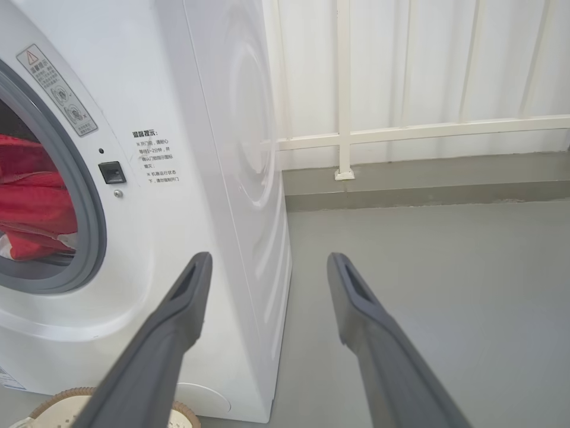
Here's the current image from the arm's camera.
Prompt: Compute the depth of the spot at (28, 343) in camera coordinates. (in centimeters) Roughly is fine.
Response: Estimated at 41cm.

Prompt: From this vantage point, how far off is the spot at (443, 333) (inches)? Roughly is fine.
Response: About 23in from the camera.

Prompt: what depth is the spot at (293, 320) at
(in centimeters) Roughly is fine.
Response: Around 64cm.

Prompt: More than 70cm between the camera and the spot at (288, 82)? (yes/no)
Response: Yes

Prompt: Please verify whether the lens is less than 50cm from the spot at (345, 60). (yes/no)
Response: No

